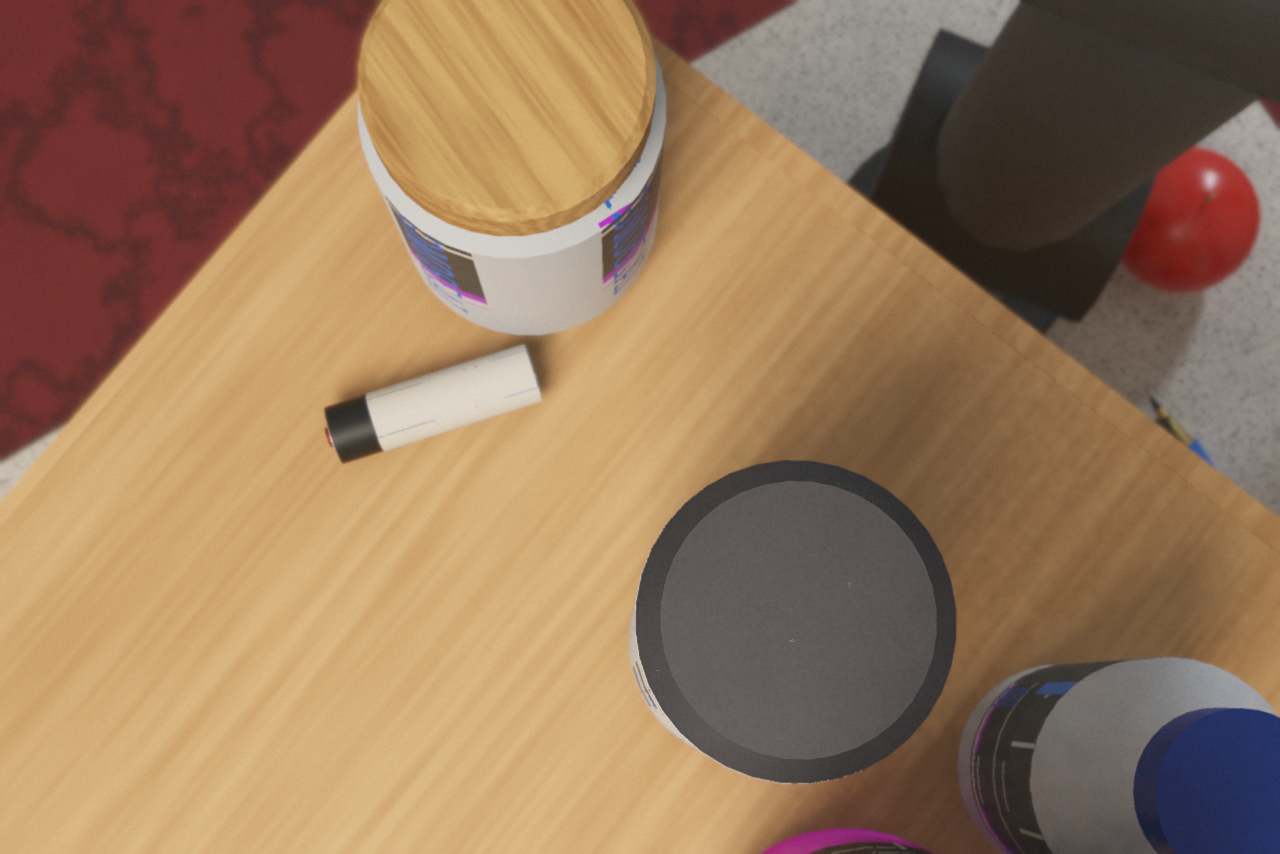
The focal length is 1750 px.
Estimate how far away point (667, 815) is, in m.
0.410
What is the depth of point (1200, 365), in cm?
89.3
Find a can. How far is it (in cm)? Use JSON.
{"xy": [793, 622], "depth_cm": 28.4}
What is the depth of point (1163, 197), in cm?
84.1
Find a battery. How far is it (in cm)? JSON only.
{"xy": [431, 404], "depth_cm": 41.0}
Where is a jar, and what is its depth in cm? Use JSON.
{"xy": [516, 151], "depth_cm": 32.9}
